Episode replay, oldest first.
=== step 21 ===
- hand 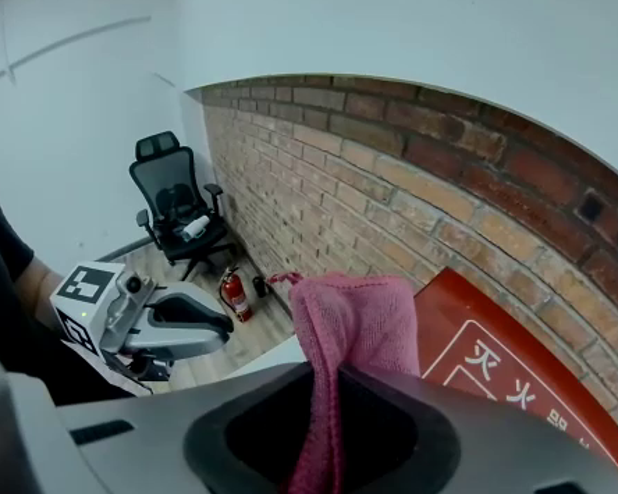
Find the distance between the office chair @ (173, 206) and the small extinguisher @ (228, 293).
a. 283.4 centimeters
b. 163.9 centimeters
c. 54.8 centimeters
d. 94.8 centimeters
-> d
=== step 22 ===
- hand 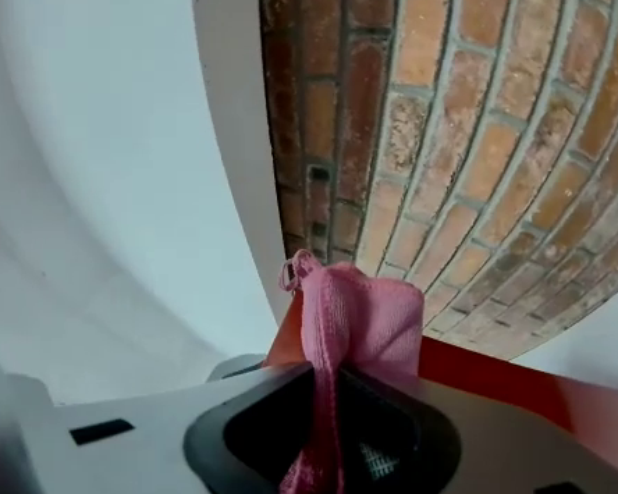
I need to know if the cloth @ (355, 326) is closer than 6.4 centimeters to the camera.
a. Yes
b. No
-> b
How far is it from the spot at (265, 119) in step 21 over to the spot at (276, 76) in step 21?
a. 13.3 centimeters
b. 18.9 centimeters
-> b
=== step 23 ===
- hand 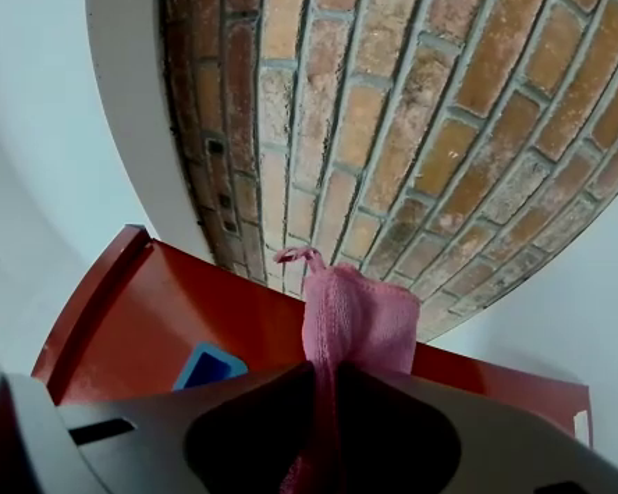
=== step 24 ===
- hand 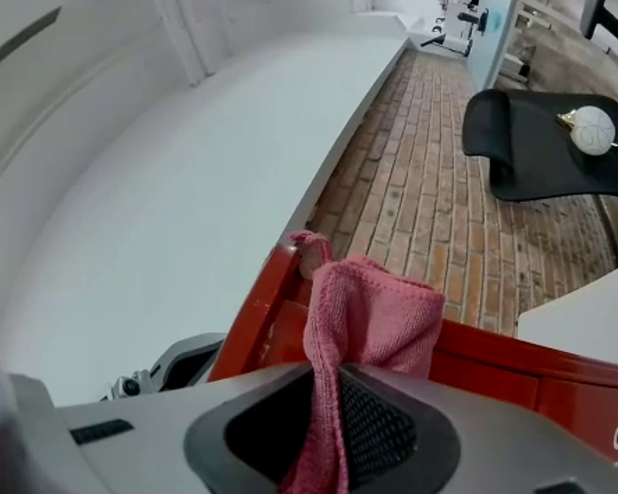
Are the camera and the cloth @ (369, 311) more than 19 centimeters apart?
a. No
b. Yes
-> a
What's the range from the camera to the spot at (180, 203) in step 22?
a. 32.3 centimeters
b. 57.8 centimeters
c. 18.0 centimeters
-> a
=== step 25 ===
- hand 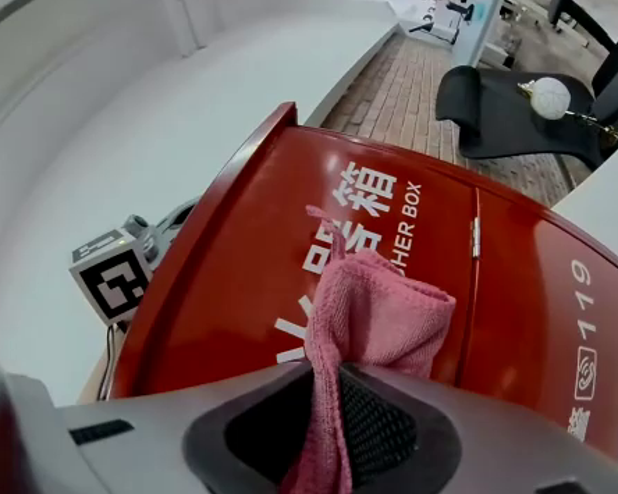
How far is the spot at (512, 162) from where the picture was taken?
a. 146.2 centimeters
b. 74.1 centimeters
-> b
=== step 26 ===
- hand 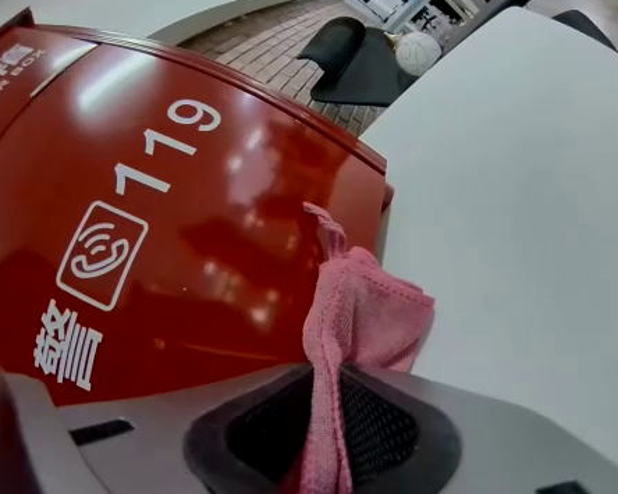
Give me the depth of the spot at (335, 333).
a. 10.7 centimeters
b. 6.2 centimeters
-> a
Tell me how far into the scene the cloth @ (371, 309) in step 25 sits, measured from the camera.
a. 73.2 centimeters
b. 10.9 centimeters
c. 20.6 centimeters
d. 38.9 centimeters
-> b
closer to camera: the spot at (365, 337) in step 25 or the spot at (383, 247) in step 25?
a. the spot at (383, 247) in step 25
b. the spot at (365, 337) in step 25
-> b
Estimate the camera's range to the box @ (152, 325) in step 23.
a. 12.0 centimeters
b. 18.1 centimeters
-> a
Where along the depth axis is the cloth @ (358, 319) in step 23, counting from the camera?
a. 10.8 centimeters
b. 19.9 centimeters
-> a
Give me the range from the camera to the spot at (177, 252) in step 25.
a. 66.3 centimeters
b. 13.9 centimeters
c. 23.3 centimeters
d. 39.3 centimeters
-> b
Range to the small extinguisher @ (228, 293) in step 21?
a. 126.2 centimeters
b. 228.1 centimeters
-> a
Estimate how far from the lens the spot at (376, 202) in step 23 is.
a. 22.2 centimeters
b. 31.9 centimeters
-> b
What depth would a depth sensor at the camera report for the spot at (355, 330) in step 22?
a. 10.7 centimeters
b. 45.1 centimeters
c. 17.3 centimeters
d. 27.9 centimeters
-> a
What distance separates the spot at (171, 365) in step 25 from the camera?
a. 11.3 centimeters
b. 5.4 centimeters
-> a
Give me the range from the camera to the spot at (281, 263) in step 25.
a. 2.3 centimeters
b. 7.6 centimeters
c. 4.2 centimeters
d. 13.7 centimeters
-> d
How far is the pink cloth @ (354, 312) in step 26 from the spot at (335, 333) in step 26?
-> 1.6 centimeters
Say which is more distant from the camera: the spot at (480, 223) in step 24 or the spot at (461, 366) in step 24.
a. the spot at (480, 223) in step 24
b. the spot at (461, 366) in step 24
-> a
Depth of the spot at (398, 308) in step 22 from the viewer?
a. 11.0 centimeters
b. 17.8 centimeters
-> a
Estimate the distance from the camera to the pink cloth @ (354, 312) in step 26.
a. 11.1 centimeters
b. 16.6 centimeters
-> a
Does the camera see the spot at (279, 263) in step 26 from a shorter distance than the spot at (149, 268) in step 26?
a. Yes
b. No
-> b
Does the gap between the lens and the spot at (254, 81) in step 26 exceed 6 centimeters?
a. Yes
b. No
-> a
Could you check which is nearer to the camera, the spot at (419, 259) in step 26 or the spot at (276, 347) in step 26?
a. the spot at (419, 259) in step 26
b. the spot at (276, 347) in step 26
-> b
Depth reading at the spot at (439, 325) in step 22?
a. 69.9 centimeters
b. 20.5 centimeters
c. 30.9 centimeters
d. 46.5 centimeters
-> d
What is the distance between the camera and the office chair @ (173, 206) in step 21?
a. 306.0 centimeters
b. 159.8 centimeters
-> b
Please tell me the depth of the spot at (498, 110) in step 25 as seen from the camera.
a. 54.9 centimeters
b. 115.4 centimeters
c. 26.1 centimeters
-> a
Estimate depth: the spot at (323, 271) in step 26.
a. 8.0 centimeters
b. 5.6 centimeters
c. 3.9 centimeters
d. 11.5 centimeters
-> d
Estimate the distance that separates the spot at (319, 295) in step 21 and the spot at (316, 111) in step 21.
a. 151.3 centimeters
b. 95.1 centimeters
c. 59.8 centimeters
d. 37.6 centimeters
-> c
